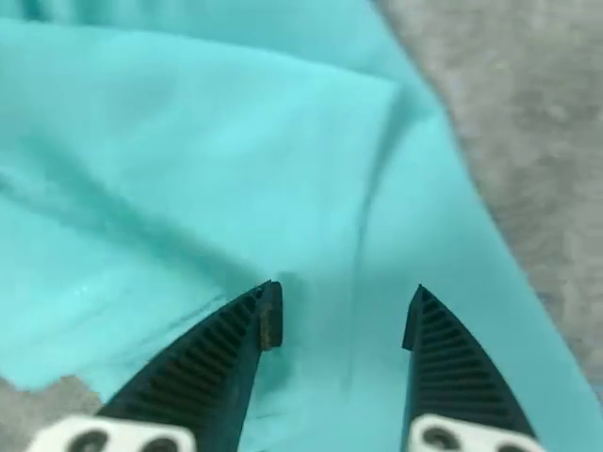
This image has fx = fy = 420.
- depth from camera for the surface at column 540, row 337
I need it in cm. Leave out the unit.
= 14.6
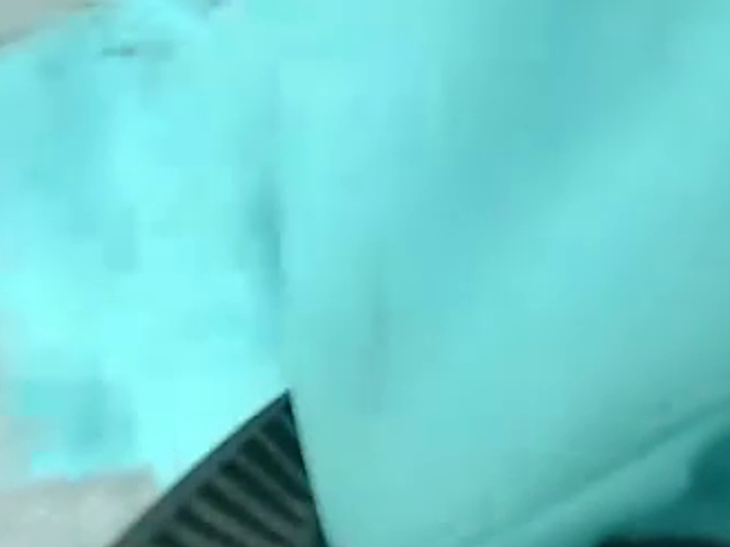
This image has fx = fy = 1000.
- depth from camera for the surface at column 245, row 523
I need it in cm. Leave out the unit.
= 10.2
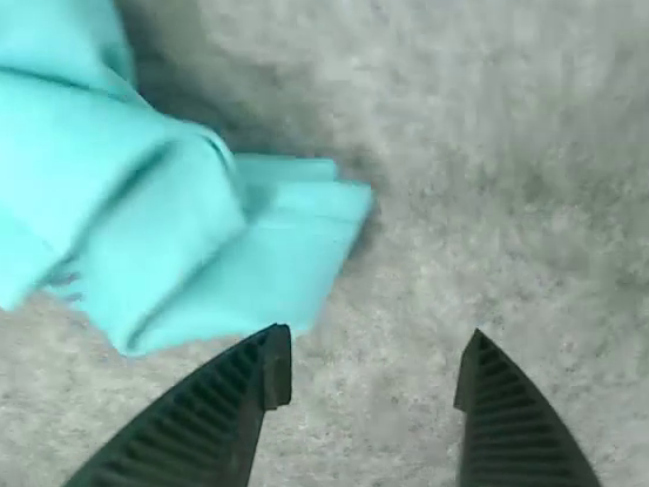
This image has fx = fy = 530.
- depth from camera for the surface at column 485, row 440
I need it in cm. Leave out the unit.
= 9.0
